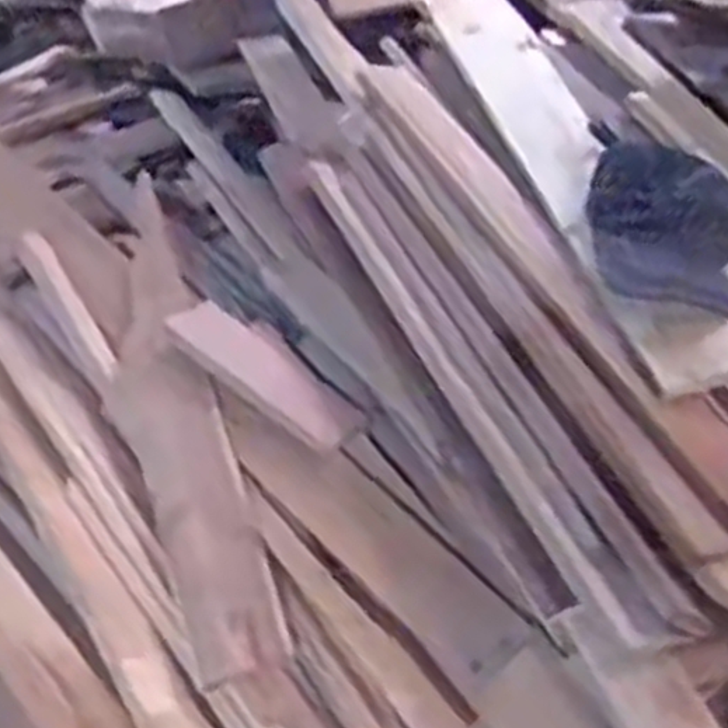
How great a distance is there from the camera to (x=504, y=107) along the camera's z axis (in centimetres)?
122.6

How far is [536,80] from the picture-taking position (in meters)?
1.264

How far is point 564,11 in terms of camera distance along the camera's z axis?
151.1cm

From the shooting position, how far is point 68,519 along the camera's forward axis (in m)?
1.146

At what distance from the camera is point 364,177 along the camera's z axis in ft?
4.130

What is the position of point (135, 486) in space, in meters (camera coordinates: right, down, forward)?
(-0.251, 0.135, 1.180)

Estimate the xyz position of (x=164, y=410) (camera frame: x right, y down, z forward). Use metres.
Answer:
(-0.215, 0.051, 1.167)

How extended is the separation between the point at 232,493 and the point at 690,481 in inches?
18.96

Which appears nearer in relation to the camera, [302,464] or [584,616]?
[584,616]

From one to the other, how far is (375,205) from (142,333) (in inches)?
12.31

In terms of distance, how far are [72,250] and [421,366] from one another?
21.59 inches

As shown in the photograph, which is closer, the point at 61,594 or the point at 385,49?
the point at 61,594

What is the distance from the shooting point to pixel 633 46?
132.6cm

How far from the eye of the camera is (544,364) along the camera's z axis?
3.385 feet

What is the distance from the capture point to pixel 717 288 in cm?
113.0

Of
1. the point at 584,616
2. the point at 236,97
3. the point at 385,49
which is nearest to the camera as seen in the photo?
the point at 584,616

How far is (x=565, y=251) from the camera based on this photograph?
110.1 cm

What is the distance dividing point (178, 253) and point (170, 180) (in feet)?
2.295

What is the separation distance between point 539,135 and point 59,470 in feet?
2.115

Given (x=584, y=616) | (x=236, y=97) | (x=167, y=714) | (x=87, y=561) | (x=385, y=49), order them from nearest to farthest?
(x=584, y=616) < (x=167, y=714) < (x=87, y=561) < (x=385, y=49) < (x=236, y=97)

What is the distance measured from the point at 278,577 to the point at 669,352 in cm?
45.4

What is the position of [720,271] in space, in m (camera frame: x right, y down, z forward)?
(0.383, -0.100, 1.134)

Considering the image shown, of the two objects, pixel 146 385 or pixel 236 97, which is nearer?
pixel 146 385
